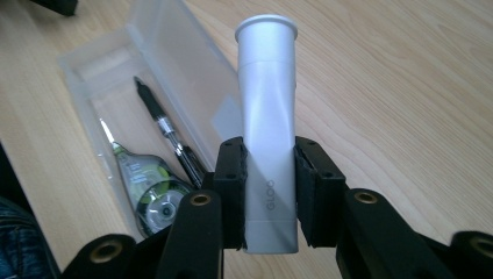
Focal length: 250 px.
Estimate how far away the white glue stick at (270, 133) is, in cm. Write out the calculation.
Physical size ≈ 1.8 cm
Opposite edges: (244, 133), (293, 133)
Apparent size = 293 - 244 = 49 px
Depth = focal length * physical size / apparent size = 250 * 1.8 / 49 = 9.2 cm
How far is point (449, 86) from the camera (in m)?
0.240
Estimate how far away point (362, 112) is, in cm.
23.1
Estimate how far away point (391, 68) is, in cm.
24.8
